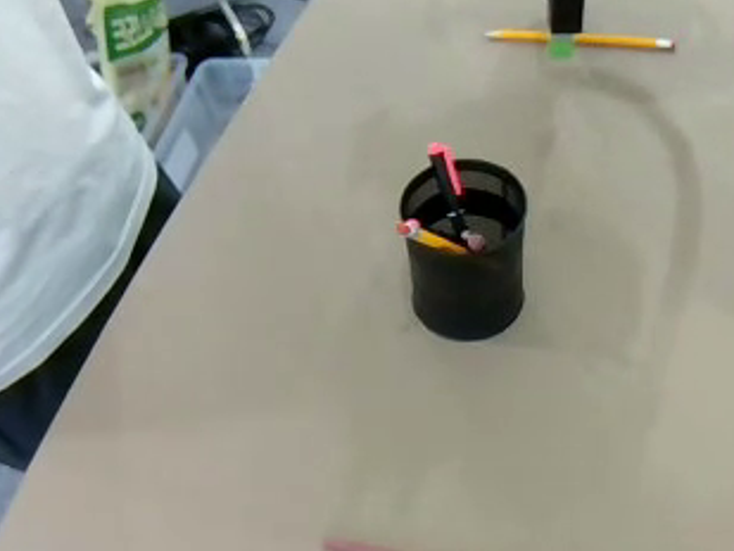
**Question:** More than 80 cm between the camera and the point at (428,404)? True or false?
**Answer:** False.

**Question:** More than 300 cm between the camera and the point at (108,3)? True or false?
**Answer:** False.

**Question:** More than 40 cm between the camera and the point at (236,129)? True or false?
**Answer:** True.

